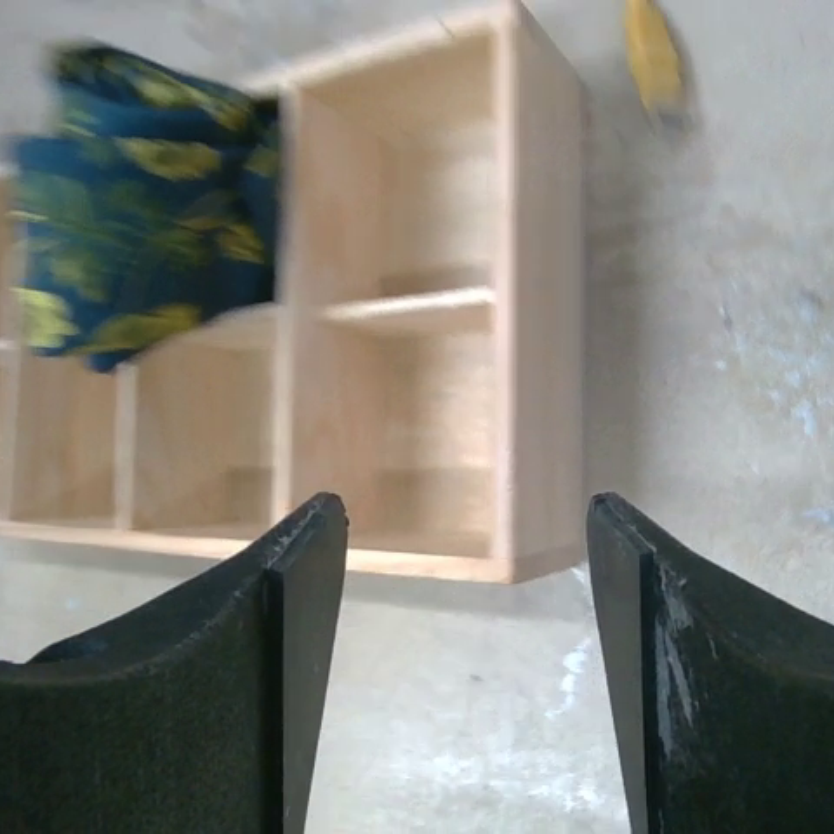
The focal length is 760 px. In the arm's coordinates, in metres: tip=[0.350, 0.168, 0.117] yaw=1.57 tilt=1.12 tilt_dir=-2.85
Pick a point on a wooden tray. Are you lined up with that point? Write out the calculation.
Wooden tray: pixel (384, 391)
Where the gripper would land if lowered vertically: (630, 519)
Error right in the picture ≈ -0.091 m
Error up in the picture ≈ 0.049 m
Picture right, in the arm's axes = (cos(yaw), sin(yaw)) = (cos(1.57), sin(1.57)) = (0.001, 1.000)
Picture up, in the arm's axes = (-sin(yaw), cos(yaw)) = (-1.000, 0.001)
Move = error right × picture right + error up × picture up = -0.091 × (0.001, 1.000) + 0.049 × (-1.000, 0.001) = (-0.049, -0.091) m
Goal = tip + move = (0.350, 0.168) + (-0.049, -0.091) = (0.301, 0.077) m
Length of the move = √((-0.049)² + (-0.091)²) = 0.103 m
Lined up (within 0.02 m)? 0.103 ≥ 0.02, so no
